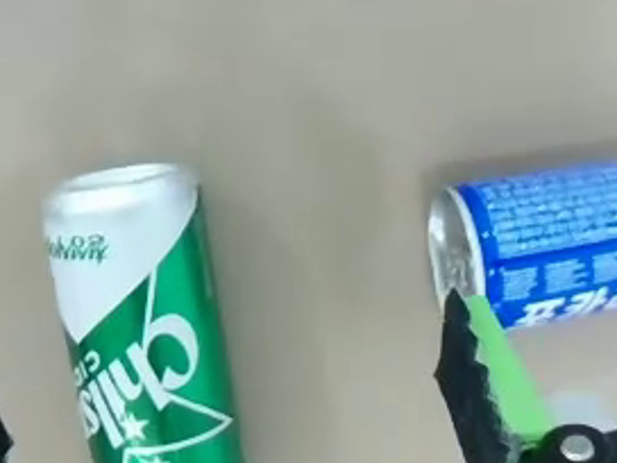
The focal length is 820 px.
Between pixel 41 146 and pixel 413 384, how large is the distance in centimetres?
16.5

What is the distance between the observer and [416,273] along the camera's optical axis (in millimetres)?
305

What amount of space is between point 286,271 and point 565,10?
14.3 cm

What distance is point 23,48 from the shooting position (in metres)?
0.27

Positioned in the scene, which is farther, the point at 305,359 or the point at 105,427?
the point at 305,359

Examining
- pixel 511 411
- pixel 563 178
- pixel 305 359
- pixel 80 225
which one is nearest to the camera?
pixel 511 411

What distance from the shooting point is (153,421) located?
247 mm

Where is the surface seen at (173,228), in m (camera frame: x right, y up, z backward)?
(-0.040, 0.001, -0.243)

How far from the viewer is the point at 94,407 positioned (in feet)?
0.82

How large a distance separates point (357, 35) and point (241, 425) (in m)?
0.15

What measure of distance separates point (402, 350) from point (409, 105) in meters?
0.09

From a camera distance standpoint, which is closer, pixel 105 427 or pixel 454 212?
pixel 105 427

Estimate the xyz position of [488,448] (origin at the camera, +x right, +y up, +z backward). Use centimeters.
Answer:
(2.8, -3.2, -11.9)

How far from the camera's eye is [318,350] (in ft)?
1.00

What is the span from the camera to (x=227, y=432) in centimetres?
26.5

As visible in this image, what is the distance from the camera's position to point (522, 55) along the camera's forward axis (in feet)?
0.97

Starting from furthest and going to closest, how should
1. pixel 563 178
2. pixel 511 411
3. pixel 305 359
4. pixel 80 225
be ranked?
1. pixel 305 359
2. pixel 563 178
3. pixel 80 225
4. pixel 511 411

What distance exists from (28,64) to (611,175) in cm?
20.6

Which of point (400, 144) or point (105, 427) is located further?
point (400, 144)

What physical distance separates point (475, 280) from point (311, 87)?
0.09 meters

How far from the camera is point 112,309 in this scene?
0.24m

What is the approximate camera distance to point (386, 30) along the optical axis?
0.29 meters

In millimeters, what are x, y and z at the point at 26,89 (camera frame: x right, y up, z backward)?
(-98, 49, -273)
